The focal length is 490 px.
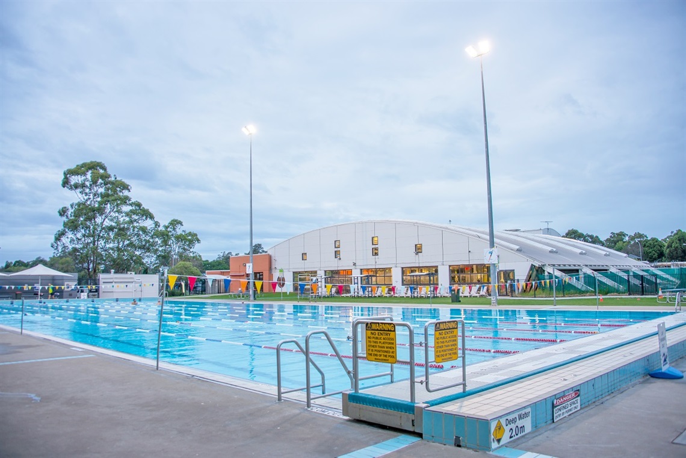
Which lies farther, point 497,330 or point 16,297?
point 16,297

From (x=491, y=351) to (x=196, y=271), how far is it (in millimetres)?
53867

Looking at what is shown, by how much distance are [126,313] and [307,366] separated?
99.0 feet

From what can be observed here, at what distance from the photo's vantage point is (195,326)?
2252 cm

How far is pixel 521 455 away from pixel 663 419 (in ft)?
7.35

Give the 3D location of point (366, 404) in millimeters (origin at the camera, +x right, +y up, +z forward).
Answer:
(291, -2149, 6039)

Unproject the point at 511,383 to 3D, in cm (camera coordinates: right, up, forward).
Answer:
(228, -209, 670)

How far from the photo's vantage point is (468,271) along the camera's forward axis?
139ft

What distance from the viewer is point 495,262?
27.9 m

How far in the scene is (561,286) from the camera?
34688 mm

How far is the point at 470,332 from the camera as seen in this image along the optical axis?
17141 millimetres

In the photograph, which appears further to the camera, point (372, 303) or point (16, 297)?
point (16, 297)

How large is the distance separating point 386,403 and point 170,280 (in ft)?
20.9

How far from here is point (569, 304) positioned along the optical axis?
26.9 metres

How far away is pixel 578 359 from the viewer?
8.28m

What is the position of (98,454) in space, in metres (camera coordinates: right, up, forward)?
(-2.46, -2.27, 4.98)

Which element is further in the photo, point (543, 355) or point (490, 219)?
point (490, 219)

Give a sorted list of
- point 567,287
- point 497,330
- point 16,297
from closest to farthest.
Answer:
point 497,330
point 567,287
point 16,297

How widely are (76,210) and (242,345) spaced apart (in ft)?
199

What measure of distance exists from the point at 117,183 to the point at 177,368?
67.3m

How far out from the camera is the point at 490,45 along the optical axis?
89.5 feet

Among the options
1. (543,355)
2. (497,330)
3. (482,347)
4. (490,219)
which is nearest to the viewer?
(543,355)

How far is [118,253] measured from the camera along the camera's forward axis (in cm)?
6919
